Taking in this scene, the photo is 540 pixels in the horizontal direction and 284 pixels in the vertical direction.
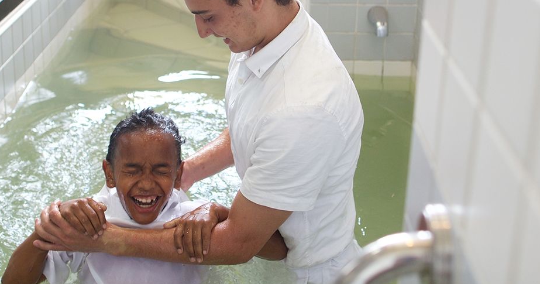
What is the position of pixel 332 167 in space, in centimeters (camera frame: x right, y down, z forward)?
(16, 7, 199)

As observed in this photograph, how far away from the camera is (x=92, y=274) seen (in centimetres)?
212

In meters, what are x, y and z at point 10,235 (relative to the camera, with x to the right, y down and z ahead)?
(-0.99, 0.35, 2.88)

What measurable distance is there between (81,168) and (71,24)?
240 centimetres

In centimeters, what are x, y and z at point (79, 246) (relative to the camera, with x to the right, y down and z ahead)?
(-49, 27, 194)

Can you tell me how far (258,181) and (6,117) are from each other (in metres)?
2.38

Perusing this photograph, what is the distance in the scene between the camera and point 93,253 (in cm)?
211

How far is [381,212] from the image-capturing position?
130 inches

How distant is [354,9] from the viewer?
183 inches

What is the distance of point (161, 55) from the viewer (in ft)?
17.2

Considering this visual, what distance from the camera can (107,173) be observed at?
2152 mm

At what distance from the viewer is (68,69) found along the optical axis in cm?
483

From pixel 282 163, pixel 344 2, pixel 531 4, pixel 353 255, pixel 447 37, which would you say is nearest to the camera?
pixel 531 4

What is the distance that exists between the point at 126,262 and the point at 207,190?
46.2 inches

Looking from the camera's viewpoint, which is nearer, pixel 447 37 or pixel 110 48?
pixel 447 37

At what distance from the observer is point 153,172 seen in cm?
206

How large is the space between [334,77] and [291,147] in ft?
0.75

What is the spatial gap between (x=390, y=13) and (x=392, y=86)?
44cm

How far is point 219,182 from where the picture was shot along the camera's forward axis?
131 inches

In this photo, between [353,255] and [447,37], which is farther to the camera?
[353,255]

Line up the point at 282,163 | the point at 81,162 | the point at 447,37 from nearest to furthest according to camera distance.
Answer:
the point at 447,37 → the point at 282,163 → the point at 81,162

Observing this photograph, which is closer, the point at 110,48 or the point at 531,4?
the point at 531,4

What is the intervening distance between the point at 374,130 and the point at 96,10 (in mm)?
3151
